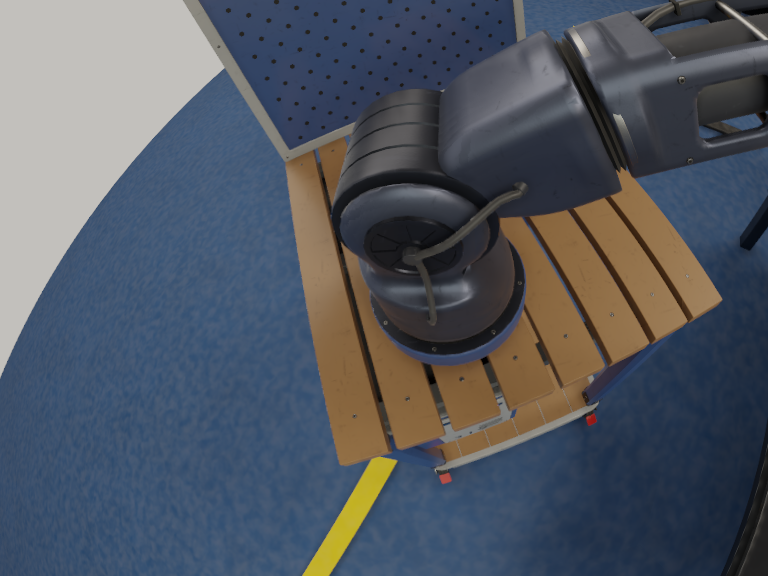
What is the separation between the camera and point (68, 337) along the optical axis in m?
2.07

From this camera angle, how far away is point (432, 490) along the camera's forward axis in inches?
43.75

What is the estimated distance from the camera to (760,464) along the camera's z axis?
559mm

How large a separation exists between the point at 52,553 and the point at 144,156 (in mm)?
3375

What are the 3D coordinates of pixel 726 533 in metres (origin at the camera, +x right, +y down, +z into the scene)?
(1.146, 0.822, 0.701)

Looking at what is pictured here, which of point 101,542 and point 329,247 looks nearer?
point 329,247

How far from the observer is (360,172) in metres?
0.26

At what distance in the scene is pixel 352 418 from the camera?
1.489 ft

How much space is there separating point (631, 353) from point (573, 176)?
0.29 m

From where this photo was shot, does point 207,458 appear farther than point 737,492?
Yes

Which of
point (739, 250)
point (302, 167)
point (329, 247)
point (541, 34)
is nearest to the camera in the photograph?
point (541, 34)

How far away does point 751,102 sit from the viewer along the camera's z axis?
140 millimetres

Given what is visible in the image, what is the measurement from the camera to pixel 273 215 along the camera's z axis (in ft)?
6.38

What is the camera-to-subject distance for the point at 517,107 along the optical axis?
197 millimetres

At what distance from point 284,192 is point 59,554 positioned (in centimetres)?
265.1

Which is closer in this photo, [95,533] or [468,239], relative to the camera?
[468,239]

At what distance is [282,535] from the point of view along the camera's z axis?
3.760 ft

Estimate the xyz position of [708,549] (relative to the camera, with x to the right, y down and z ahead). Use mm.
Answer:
(1069, 861, 703)

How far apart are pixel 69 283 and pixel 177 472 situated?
2168 mm

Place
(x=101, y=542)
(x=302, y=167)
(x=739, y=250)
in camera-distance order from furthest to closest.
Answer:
(x=101, y=542) → (x=739, y=250) → (x=302, y=167)

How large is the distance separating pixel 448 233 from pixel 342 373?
0.941 feet

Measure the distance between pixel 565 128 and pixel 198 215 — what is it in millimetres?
2384

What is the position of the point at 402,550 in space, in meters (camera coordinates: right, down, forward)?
(0.060, 0.855, 1.033)
